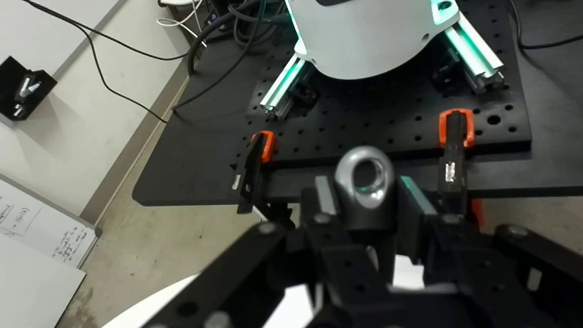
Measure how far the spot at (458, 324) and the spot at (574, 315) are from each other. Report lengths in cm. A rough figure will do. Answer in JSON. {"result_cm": 4}
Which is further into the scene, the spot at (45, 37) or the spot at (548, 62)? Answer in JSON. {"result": "spot at (45, 37)"}
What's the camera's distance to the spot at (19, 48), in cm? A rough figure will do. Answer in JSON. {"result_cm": 135}
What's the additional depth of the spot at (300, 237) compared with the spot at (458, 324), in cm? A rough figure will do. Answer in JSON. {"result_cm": 4}
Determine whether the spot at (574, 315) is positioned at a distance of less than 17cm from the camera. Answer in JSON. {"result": true}
